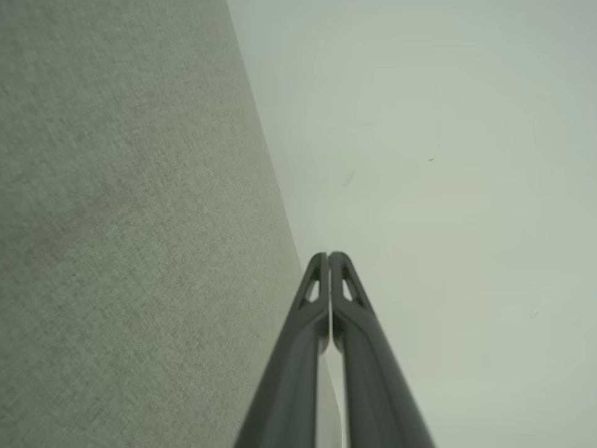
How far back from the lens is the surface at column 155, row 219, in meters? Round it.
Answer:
0.16
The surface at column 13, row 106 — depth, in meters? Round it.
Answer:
0.11
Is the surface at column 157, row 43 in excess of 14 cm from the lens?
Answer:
yes
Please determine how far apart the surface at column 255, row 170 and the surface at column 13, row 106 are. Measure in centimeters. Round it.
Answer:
19
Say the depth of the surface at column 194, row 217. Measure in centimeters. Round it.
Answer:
19
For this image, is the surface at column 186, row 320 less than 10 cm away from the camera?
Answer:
no
